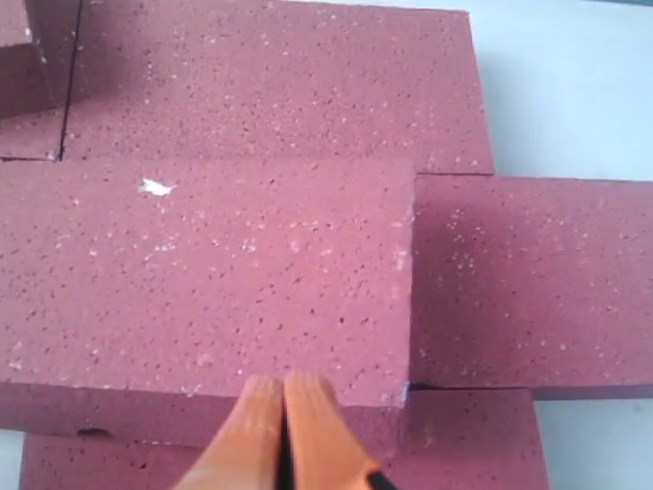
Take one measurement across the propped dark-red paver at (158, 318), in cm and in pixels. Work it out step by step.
Actual size ≈ 12.2 cm
Endpoints: (155, 437), (163, 161)
Size in pixels = √((163 − 155)² + (437 − 161)²) = 276 px
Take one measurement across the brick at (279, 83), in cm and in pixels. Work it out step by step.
Actual size ≈ 23.3 cm
Endpoints: (75, 75), (479, 91)
Size in pixels = √((479 − 75)² + (91 − 75)²) = 404 px
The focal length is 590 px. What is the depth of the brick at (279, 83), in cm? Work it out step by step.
Depth = focal length × actual size / size in pixels = 590 × 23.3 / 404 = 34.0 cm
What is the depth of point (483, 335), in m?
0.300
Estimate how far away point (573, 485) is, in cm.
32.9
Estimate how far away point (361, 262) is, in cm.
22.2
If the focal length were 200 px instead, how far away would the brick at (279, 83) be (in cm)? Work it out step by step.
Depth = focal length × actual size / size in pixels = 200 × 23.3 / 404 = 11.5 cm
